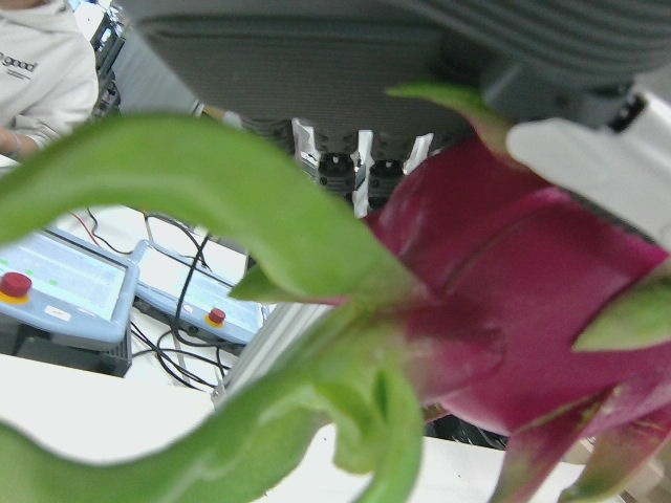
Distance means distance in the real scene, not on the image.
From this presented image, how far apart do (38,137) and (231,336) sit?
776 mm

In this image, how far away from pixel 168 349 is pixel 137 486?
70.1cm

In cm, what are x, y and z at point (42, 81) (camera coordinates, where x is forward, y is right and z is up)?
(115.3, -70.3, 40.2)

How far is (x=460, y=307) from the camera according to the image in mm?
101

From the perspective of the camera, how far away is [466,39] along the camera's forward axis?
0.073 m

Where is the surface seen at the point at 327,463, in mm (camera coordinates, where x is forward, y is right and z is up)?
(635, -12, -281)

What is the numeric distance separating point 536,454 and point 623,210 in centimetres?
6.8

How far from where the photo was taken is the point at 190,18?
77mm

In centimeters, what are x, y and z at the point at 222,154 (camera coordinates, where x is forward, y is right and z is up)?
(9.1, -2.2, 1.8)

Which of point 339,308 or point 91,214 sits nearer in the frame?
point 339,308

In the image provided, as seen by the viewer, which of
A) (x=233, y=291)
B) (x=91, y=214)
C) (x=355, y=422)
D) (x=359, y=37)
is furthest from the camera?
(x=91, y=214)

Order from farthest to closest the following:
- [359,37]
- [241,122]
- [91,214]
[91,214]
[241,122]
[359,37]

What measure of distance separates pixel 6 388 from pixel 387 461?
462mm

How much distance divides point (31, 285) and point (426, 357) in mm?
572

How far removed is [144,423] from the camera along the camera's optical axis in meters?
0.497

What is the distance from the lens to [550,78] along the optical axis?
6.7 cm

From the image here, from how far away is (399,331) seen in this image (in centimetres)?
10.1

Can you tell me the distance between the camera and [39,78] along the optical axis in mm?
1149

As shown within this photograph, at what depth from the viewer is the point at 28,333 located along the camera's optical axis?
52.1 centimetres

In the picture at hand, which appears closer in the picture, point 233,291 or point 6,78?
point 233,291

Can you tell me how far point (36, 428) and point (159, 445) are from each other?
11.4 cm

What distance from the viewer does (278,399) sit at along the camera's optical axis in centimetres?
9.8

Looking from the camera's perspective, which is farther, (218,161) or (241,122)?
(241,122)
